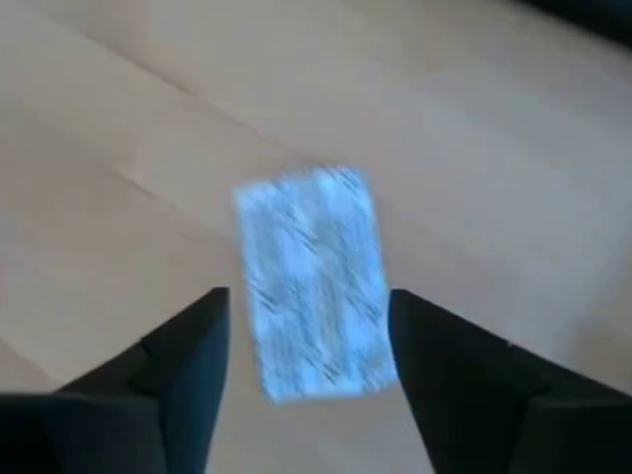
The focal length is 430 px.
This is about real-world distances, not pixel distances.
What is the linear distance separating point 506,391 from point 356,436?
0.122 m

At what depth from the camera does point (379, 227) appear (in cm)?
17.9

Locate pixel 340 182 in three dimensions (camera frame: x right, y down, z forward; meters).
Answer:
(0.010, -0.023, 0.181)

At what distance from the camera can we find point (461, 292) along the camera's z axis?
0.176 metres

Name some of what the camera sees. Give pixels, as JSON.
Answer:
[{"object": "clear packet", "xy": [314, 279]}]

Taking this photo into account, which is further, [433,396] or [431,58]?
[431,58]

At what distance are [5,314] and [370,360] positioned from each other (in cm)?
16.5

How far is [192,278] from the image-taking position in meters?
0.181

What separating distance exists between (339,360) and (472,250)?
6.9 cm

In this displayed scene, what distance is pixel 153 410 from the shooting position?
54 millimetres

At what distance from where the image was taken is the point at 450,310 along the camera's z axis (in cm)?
17.6

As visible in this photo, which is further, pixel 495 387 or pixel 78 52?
pixel 78 52

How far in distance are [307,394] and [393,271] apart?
0.061m

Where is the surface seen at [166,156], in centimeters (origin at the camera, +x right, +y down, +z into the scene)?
(-6.7, -3.6, 18.6)

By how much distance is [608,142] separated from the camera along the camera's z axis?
0.584 feet

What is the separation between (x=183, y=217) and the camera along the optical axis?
0.183 metres

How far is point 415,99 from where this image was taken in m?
0.183
